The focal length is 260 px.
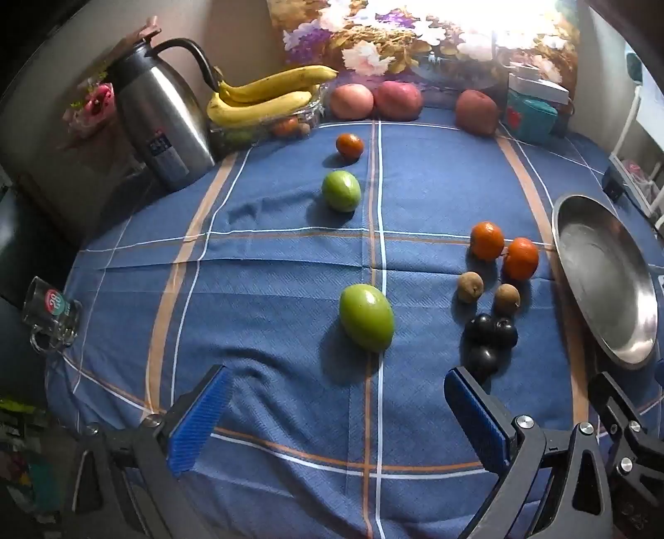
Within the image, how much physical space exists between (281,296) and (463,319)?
0.163 m

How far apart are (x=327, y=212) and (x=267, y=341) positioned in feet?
0.481

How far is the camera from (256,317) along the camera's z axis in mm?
224

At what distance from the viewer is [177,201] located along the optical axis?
1.072 ft

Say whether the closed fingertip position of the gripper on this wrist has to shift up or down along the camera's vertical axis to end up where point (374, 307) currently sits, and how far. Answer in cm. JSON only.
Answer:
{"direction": "up", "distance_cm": 2.3}

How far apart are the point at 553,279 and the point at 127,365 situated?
0.491 meters

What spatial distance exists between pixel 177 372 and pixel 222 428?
0.076 metres

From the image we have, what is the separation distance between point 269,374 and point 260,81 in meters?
0.415

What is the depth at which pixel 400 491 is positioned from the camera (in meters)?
0.145

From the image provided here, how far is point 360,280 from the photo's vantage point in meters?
0.226

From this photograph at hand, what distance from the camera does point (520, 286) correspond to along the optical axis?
200 millimetres

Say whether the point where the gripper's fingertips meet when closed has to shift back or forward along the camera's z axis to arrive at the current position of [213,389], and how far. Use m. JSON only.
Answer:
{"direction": "back", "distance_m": 0.042}

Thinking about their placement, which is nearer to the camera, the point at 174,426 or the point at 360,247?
the point at 174,426

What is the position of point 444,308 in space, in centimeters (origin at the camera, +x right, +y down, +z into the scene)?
(9.3, 1.4, 20.5)

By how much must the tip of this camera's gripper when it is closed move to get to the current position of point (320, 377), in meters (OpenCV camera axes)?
(-0.012, 0.034, 0.064)

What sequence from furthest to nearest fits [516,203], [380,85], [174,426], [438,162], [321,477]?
1. [380,85]
2. [438,162]
3. [516,203]
4. [321,477]
5. [174,426]

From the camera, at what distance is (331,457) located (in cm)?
16.5

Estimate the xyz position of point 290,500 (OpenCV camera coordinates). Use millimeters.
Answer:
(-36, 166, 150)

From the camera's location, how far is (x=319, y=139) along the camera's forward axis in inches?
13.05

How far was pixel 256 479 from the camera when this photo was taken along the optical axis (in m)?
0.160

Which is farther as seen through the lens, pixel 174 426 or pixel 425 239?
pixel 425 239

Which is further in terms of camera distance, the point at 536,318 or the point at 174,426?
the point at 536,318

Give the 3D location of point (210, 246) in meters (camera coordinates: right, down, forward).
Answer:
(-0.147, -0.053, 0.269)

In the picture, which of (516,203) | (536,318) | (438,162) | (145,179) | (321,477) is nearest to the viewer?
(321,477)

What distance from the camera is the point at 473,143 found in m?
0.292

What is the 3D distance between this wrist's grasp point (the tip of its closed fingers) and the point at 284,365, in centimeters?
8.7

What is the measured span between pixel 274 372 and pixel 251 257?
0.394 ft
